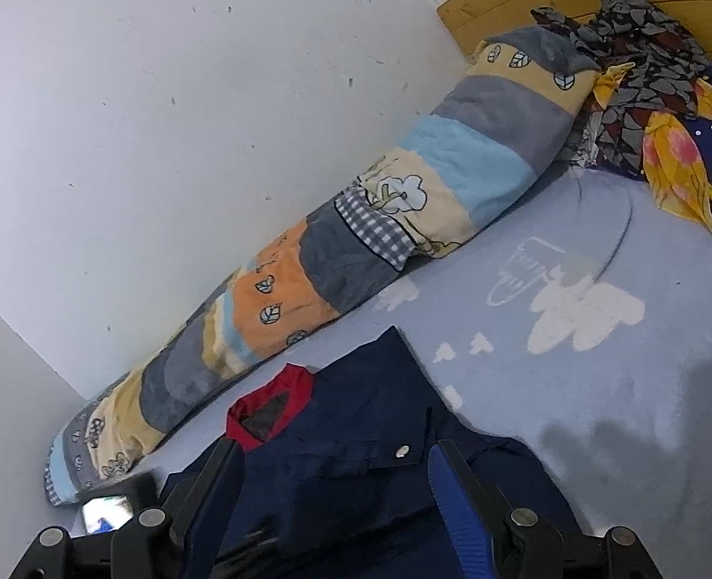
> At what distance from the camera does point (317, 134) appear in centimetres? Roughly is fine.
101cm
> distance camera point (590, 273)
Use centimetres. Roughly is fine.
32cm
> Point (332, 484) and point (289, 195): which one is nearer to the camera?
point (332, 484)
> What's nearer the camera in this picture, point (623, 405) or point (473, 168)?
point (623, 405)
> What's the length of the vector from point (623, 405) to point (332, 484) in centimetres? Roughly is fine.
25cm
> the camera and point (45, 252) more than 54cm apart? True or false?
true
